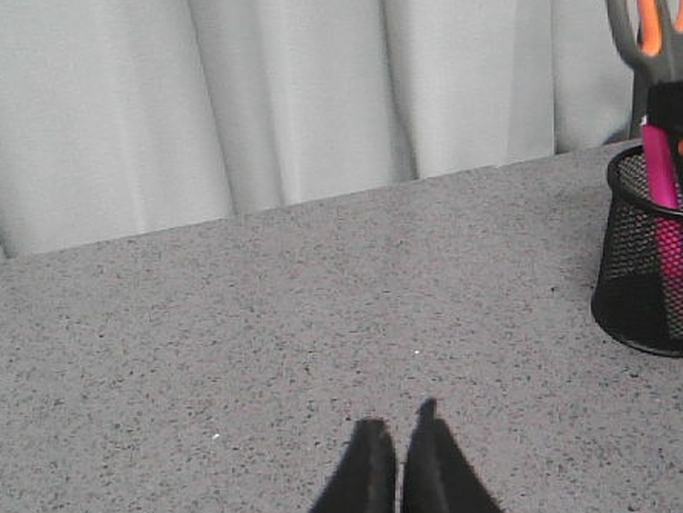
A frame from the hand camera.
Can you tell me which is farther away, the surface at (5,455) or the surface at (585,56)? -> Of the surface at (5,455) and the surface at (585,56), the one farther from the camera is the surface at (585,56).
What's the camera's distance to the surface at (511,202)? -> Looking through the camera, the surface at (511,202) is about 57.6 centimetres away.
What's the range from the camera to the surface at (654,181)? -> The camera's distance to the surface at (654,181) comes out to 41.6 centimetres.
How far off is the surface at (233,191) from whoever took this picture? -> The distance from the camera to the surface at (233,191) is 58.1 centimetres.
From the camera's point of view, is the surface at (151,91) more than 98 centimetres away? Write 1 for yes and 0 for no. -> 0
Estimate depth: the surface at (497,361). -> The range from the camera to the surface at (497,361) is 42.7 centimetres.
